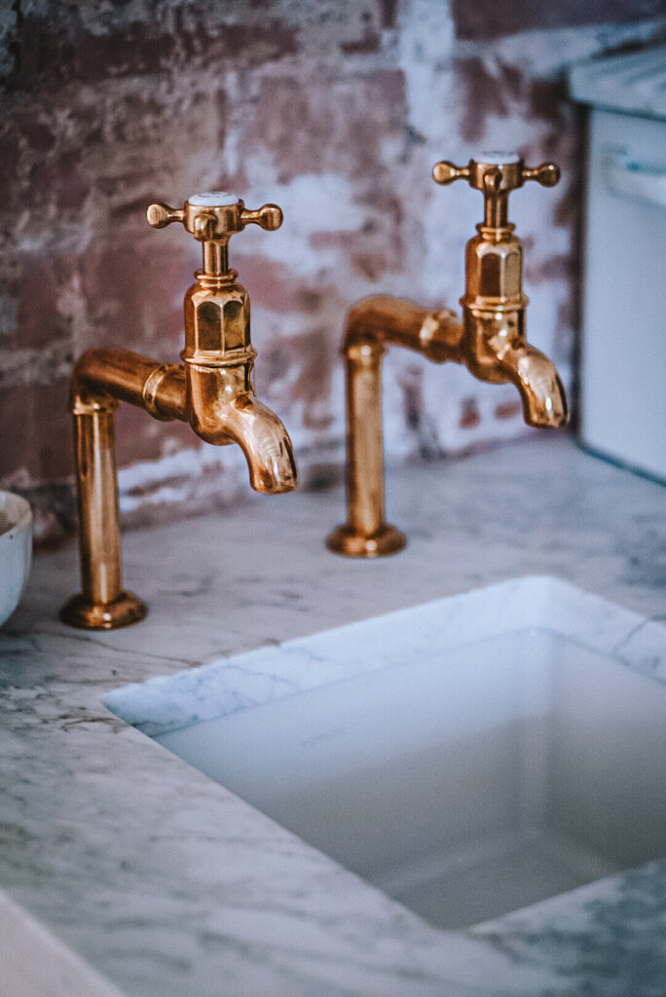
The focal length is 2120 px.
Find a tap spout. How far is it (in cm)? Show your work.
Location: (241, 423)
Edge pixels: (194, 363), (293, 489)
Size in pixels = sqrt((293 - 194)^2 + (489 - 363)^2) = 160 px
Real size: about 8.7 cm
Depth = focal length * real size / size in pixels = 2120 * 8.7 / 160 = 115.3 cm
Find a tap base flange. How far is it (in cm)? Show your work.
Location: (102, 612)
Edge pixels: (59, 615), (146, 609)
Size in pixels = sqrt((146 - 59)^2 + (615 - 609)^2) = 87 px
Real size: about 5.2 cm
Depth = focal length * real size / size in pixels = 2120 * 5.2 / 87 = 126.7 cm
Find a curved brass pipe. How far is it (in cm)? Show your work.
Location: (163, 401)
Edge pixels: (60, 616), (252, 353)
Size in pixels = sqrt((252 - 60)^2 + (616 - 353)^2) = 326 px
Real size: about 18.8 cm
Depth = focal length * real size / size in pixels = 2120 * 18.8 / 326 = 122.3 cm
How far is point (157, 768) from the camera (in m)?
1.12
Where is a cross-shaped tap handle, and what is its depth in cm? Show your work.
Location: (214, 215)
Edge pixels: (147, 214), (281, 216)
Size in pixels = sqrt((281 - 147)^2 + (216 - 214)^2) = 134 px
Real size: about 7.2 cm
Depth = focal length * real size / size in pixels = 2120 * 7.2 / 134 = 113.9 cm
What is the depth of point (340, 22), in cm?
141.2
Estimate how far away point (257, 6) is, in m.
1.38
